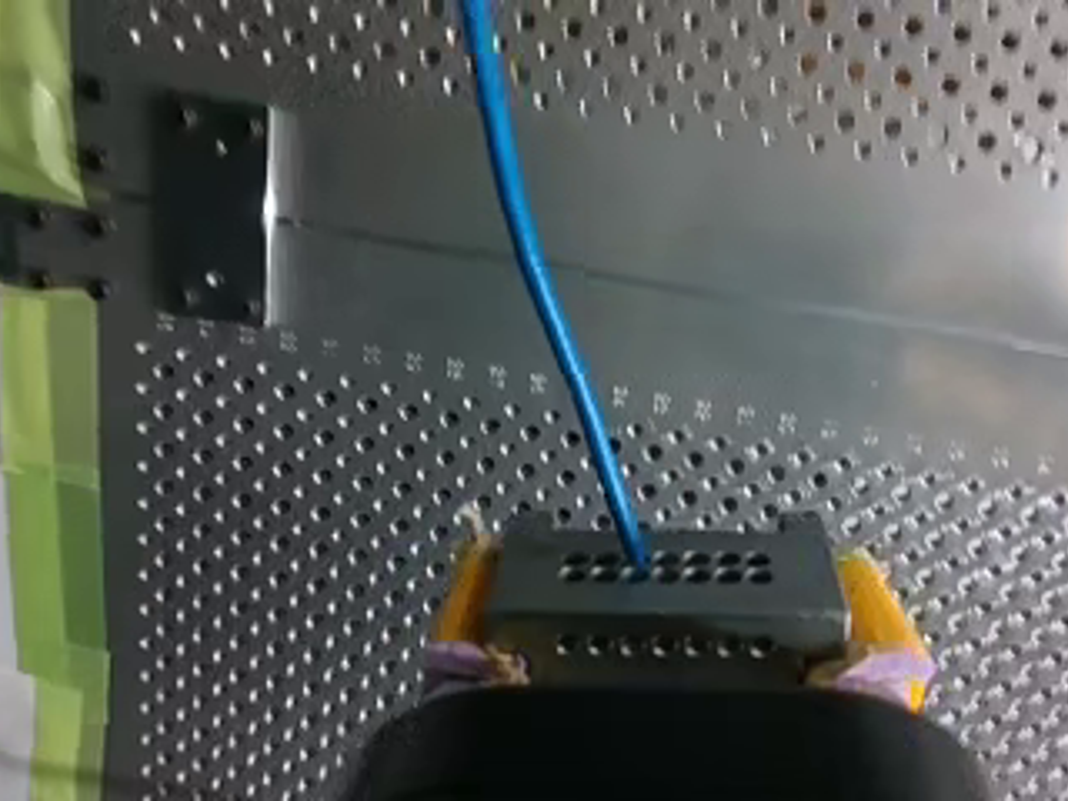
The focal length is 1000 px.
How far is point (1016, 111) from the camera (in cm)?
42.1
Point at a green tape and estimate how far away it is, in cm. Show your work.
Pixel: (48, 418)
Edge pixels: (12, 545), (102, 541)
Size in the image = √((102 - 12)² + (545 - 541)²) = 90 px
Actual size ≈ 4.9 cm
Distance = focal length · actual size / size in the image = 1000 · 4.9 / 90 = 54.4 cm
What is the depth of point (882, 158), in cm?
43.1
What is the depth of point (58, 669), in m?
0.54
